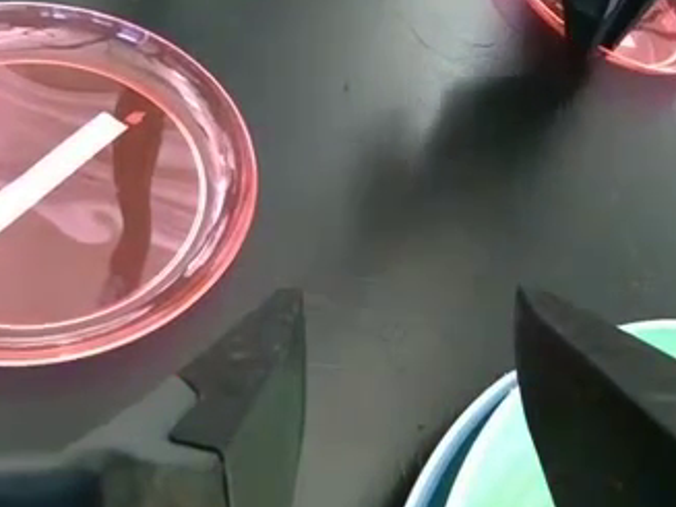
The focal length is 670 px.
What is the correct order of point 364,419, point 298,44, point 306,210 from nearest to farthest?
point 364,419, point 306,210, point 298,44

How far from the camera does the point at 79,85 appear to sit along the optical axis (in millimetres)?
262

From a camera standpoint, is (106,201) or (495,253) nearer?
(106,201)

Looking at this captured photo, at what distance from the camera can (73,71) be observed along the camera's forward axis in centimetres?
26.4

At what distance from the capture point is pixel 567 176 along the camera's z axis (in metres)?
0.324

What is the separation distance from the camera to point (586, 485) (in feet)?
0.269

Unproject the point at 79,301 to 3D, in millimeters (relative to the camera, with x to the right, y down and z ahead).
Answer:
(-84, 15, 219)

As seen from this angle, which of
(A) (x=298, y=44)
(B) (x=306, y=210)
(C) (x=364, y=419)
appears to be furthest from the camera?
(A) (x=298, y=44)

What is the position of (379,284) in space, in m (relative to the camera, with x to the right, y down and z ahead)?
(0.016, 0.012, 0.260)

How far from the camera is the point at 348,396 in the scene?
23.3 cm

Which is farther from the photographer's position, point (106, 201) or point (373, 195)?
point (373, 195)

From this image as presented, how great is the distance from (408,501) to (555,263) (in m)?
0.131

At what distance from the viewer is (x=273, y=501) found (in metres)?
0.083

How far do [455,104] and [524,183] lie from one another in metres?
0.052

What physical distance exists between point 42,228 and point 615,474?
205 millimetres

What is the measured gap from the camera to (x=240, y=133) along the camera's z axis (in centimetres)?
26.5

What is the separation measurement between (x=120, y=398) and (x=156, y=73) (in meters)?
0.134

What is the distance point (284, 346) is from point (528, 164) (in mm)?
263

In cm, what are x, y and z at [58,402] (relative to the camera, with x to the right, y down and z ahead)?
(-8.4, 4.4, 20.3)

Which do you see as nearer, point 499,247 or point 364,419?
point 364,419

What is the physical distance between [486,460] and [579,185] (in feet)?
0.565

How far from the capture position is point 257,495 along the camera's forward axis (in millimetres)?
73

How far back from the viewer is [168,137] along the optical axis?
26.2 centimetres
